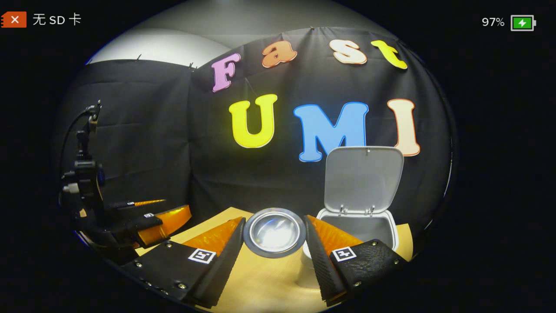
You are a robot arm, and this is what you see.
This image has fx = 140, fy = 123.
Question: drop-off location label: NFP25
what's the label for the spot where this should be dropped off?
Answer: NFP25

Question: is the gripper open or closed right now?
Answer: partly open, around a round object

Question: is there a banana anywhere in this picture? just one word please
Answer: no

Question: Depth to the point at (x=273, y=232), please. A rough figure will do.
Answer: 115 mm

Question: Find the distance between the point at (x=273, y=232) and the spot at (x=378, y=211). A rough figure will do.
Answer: 311 mm

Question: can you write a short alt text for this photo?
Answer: a fisheye view of a gripper at a round shiny metal object on a wooden table, with colorful letters on a black curtain behind.

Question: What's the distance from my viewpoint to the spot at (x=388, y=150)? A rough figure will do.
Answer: 224 mm

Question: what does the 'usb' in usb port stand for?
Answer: universal serial bus

